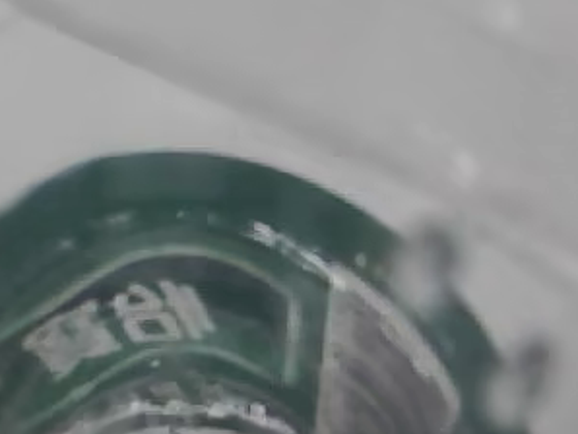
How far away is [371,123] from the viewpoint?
1.753 feet

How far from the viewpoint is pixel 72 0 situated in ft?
1.831

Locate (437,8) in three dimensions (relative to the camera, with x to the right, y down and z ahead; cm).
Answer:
(7.1, -10.1, 47.9)

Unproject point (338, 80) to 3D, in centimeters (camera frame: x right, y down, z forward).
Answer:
(2.6, -7.4, 52.8)

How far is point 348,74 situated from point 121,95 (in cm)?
12.8

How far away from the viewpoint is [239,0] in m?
0.526

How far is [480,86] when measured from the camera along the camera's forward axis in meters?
0.494

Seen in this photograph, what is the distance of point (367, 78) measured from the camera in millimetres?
521

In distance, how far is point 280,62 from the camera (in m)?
0.538

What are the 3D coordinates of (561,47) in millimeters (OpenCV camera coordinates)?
(124, -78, 461)

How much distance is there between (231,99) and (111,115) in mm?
73

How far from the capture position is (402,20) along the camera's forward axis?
491 mm

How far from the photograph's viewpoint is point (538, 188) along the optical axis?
0.512 metres

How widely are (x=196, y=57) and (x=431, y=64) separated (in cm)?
14.0

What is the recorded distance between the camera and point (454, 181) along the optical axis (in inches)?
20.58

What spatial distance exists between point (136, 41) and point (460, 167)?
200 millimetres
